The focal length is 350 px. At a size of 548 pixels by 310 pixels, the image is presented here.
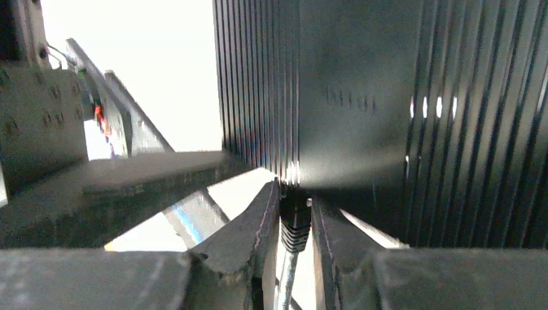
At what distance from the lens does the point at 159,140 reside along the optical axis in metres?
0.333

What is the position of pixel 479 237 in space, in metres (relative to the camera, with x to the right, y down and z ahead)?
(0.048, 0.019, 0.078)

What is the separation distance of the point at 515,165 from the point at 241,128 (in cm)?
9.7

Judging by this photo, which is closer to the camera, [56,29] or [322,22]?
[322,22]

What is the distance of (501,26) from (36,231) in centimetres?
11.5

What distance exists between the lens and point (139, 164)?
0.145 metres

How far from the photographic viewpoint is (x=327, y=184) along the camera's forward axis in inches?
4.34

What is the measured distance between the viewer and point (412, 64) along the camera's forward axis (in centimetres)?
7.7

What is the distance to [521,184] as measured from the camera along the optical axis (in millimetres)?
67

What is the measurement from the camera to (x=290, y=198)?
0.434ft

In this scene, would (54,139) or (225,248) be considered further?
(54,139)

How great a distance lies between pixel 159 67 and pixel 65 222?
0.198 metres

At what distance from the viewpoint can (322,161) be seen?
10.9 centimetres

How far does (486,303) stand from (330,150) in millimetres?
76

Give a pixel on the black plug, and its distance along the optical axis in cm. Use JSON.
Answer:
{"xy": [295, 227], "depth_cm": 13.2}

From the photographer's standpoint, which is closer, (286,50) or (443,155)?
(443,155)

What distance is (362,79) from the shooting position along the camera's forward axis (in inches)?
3.50

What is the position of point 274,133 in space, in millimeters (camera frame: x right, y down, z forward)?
(1, -8, 125)
